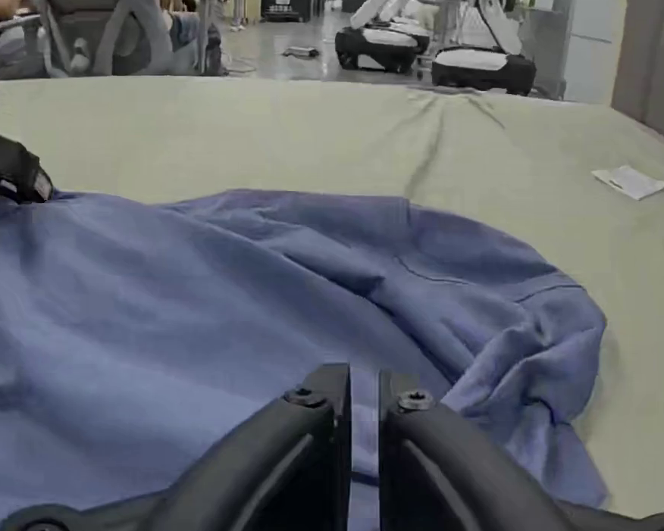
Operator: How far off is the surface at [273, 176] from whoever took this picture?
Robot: ~17.7 in
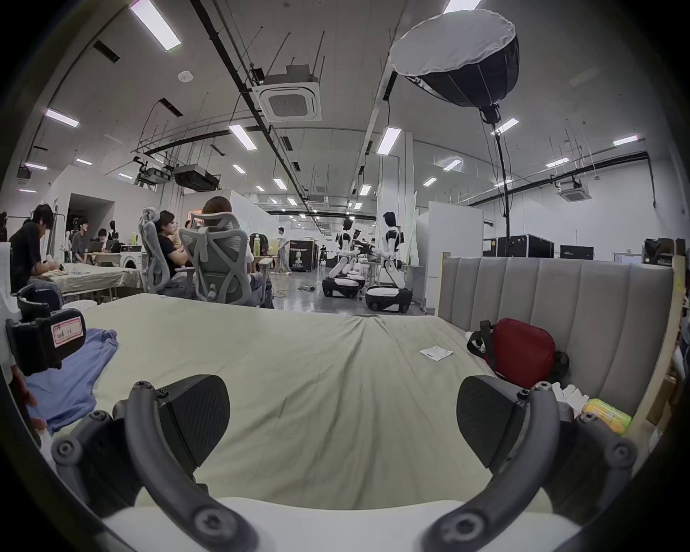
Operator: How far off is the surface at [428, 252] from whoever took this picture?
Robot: ~117.6 in
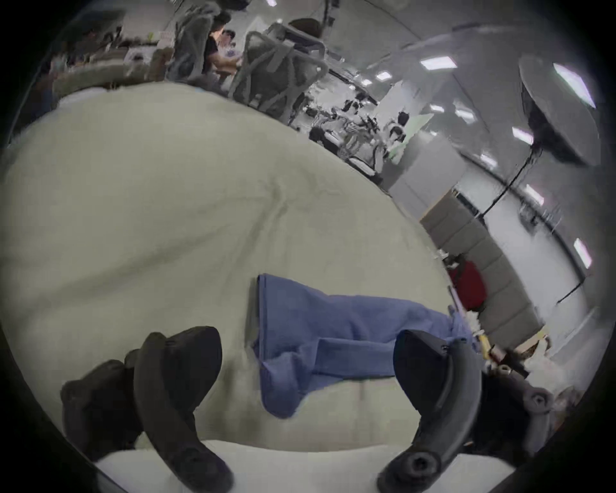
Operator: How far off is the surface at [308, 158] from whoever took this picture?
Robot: ~22.7 in
